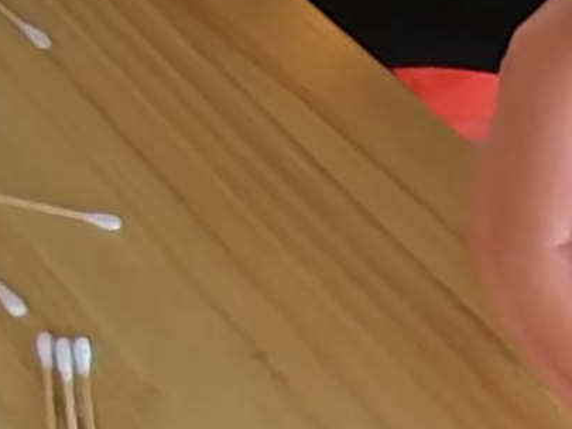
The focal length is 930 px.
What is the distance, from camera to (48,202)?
1.026ft

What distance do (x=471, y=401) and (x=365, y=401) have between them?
0.103 feet

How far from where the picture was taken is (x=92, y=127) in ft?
1.059

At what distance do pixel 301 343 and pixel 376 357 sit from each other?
2.3cm

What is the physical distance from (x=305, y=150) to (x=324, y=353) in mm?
71

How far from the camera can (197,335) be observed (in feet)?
0.955

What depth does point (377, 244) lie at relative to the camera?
0.299 meters

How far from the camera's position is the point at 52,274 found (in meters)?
0.301

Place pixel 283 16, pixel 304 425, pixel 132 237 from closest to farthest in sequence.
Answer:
1. pixel 304 425
2. pixel 132 237
3. pixel 283 16

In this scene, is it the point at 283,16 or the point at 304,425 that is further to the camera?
the point at 283,16

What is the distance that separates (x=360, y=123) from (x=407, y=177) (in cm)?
2.6

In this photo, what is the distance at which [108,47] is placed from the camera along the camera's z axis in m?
0.333

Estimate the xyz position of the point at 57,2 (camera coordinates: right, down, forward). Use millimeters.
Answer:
(-83, -77, 342)

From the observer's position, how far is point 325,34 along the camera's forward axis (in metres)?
0.335

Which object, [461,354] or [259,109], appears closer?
[461,354]

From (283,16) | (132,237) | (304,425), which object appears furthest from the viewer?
(283,16)

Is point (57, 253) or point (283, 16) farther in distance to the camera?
point (283, 16)

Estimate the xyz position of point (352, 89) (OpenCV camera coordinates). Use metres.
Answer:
(0.023, -0.043, 0.323)

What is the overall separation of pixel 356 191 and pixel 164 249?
6.6 centimetres

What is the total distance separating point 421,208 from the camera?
303mm

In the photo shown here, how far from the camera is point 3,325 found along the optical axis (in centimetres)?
29.6

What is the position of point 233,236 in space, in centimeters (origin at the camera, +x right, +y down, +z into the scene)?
(-1.7, 0.7, 30.5)

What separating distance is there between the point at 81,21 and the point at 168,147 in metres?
0.061
